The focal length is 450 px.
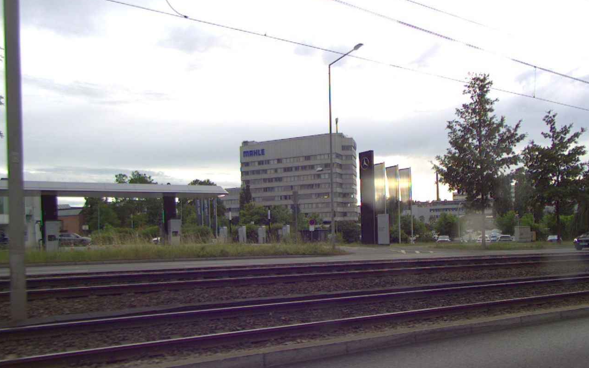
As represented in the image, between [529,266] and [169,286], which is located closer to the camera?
[169,286]

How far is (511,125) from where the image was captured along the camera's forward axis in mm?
35501

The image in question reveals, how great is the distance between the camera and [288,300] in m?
8.09

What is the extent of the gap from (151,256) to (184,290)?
1327cm

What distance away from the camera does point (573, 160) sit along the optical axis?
41731mm

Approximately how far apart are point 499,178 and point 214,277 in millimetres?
30662

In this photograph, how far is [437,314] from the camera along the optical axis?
25.6 ft

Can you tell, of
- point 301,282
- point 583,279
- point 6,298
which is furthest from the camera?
point 583,279

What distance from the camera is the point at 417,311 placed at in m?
7.68

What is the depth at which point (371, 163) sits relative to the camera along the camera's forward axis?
46.7m

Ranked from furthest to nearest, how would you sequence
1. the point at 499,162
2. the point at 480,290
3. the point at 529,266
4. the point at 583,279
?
the point at 499,162
the point at 529,266
the point at 583,279
the point at 480,290

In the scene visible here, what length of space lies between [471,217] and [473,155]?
5.12 metres

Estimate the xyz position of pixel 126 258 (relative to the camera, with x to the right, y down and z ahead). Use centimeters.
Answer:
(-758, 322, 2028)

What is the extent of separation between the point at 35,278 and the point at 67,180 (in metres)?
23.6

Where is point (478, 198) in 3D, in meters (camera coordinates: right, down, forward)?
(14.38, 1.08, 35.56)

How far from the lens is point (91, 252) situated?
2012 centimetres

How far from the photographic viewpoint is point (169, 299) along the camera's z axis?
7897 mm

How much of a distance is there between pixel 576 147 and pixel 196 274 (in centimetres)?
4036

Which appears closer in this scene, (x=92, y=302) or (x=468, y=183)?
(x=92, y=302)

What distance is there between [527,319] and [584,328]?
2.39 ft

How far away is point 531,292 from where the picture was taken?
30.9 feet

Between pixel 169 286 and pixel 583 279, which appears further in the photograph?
pixel 583 279

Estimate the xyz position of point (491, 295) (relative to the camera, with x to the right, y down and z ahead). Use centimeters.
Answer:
(436, 239, 992)
